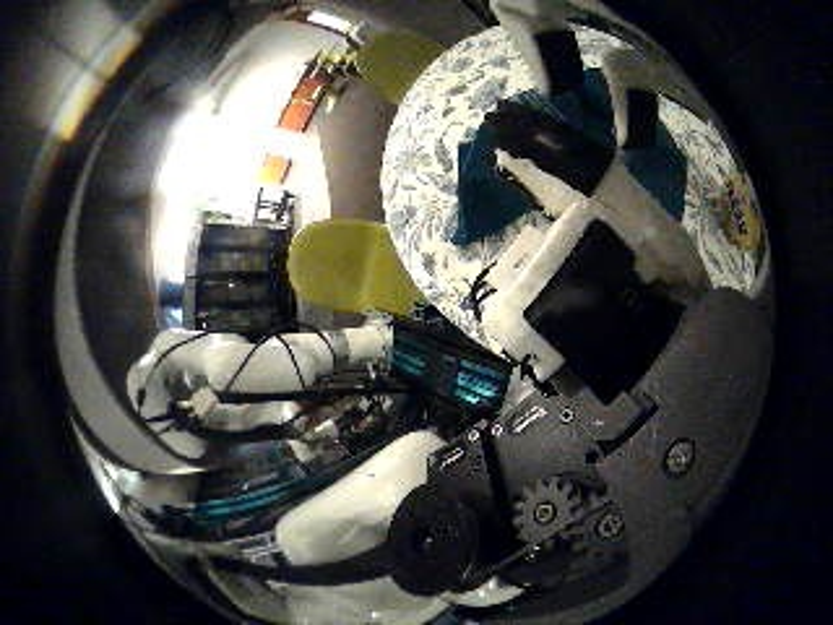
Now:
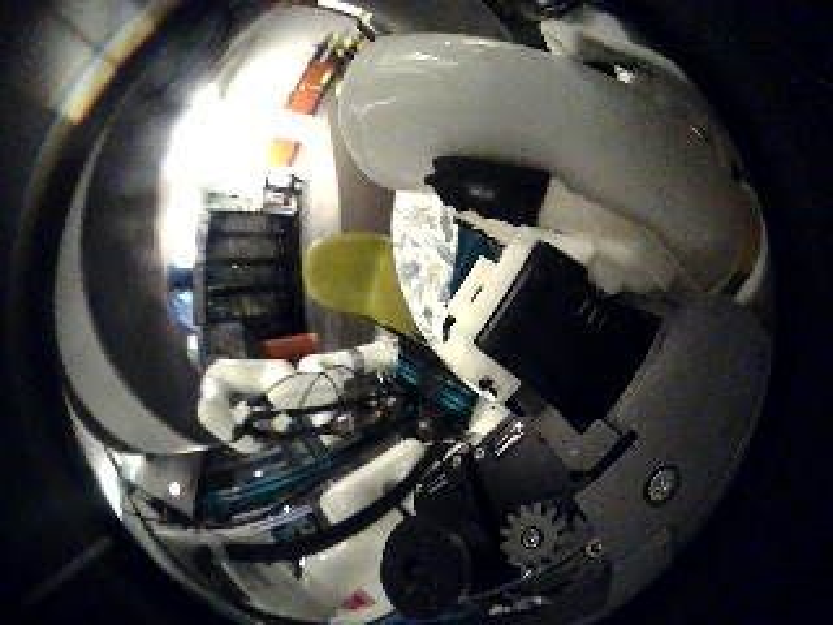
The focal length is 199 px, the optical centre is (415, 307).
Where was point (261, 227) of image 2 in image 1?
[254, 242]
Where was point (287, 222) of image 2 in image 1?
[280, 237]
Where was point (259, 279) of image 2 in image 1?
[252, 297]
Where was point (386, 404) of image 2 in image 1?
[382, 408]
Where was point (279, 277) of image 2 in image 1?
[272, 294]
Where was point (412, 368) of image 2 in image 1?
[415, 355]
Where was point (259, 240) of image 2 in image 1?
[251, 255]
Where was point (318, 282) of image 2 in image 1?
[303, 273]
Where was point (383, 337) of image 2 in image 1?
[375, 320]
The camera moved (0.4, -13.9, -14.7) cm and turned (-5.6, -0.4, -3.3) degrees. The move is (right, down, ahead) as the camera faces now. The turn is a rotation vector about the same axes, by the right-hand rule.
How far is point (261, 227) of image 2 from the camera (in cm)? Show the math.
Match in image 1: (254, 242)
Lens distortion: too large to triangulate
Estimated depth ≈ 269.5 cm
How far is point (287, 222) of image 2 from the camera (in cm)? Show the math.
Match in image 1: (280, 237)
Lens distortion: too large to triangulate
Estimated depth ≈ 300.2 cm
